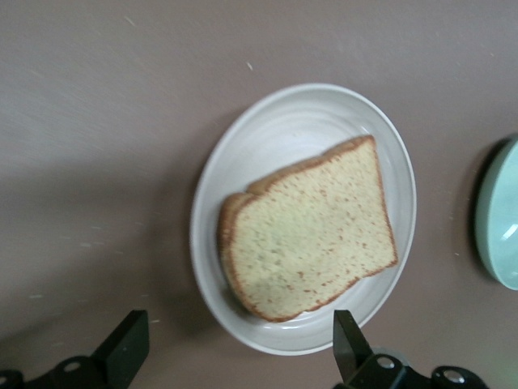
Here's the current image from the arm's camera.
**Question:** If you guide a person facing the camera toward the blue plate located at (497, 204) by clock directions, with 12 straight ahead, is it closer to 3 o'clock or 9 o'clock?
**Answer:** 9 o'clock.

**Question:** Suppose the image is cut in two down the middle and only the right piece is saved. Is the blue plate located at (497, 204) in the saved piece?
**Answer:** Yes.

